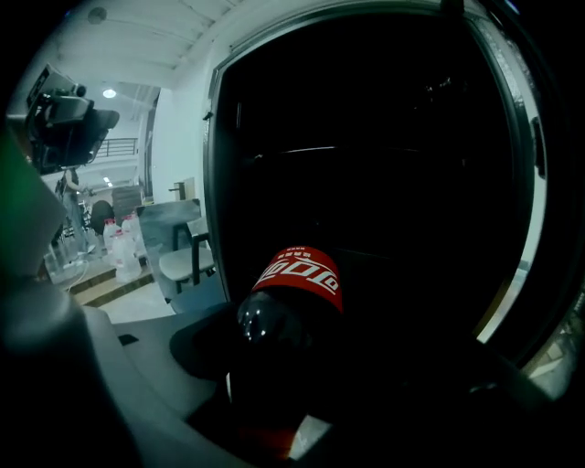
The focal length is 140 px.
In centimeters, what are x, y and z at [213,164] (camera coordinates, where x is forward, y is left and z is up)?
(16.4, 11.1, 9.9)

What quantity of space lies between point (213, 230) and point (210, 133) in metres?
0.142

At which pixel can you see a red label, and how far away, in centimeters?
(297, 271), 10.1 centimeters

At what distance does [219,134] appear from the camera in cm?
15.8

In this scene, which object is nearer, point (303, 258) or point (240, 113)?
point (303, 258)

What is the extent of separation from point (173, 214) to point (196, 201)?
23.9 cm

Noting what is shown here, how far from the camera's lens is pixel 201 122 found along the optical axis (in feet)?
2.797

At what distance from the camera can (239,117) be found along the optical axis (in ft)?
0.558

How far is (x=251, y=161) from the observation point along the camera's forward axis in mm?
213

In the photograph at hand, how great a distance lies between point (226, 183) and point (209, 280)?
21.57 inches

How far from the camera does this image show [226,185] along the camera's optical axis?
187mm

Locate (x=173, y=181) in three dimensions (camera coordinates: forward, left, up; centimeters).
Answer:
(130.3, 145.9, 65.4)

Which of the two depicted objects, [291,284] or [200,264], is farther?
[200,264]

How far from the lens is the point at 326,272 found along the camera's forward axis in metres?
0.108

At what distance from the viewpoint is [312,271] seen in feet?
0.336

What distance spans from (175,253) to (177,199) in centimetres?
60.5

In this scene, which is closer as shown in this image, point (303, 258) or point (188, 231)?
point (303, 258)

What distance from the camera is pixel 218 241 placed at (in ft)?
0.636
